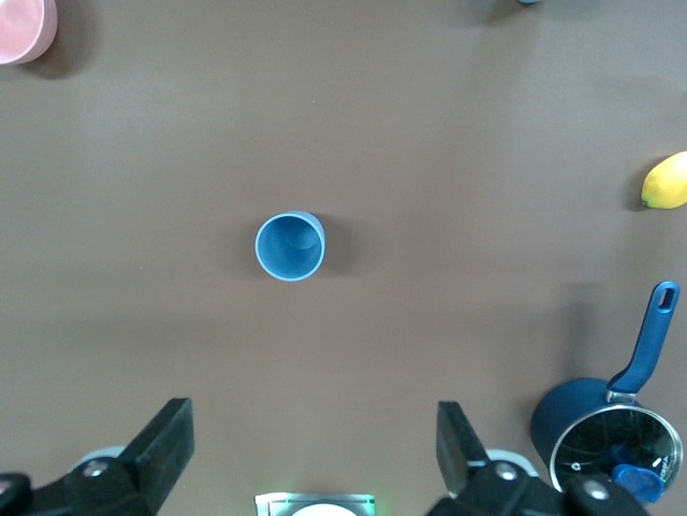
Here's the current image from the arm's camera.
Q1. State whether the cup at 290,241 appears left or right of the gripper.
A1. left

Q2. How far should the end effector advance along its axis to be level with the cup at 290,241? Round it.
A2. approximately 42 centimetres

